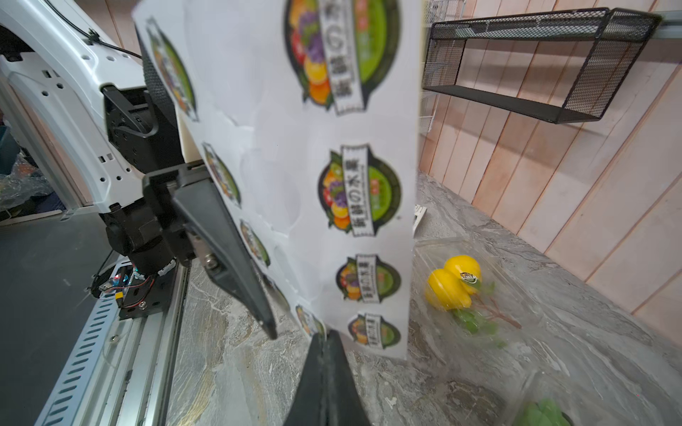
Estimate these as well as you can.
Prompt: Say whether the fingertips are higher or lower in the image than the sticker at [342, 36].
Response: lower

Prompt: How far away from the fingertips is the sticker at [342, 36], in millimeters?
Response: 96 mm

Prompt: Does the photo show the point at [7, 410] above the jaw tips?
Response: no

